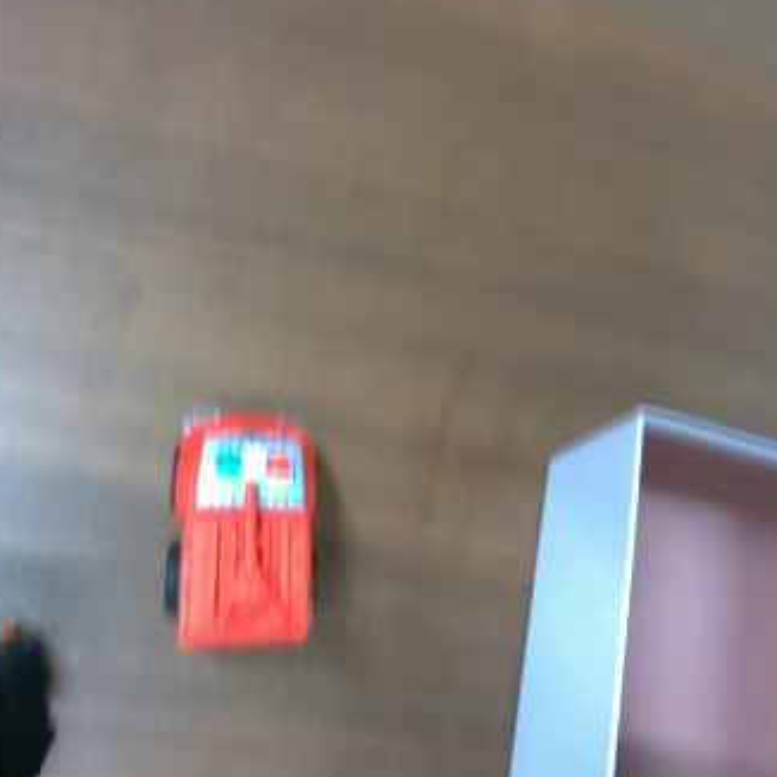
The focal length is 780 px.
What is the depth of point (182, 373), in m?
0.371
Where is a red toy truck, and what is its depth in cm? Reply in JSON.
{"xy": [244, 477], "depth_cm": 29.6}
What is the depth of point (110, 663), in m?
0.325
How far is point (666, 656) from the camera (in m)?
0.392
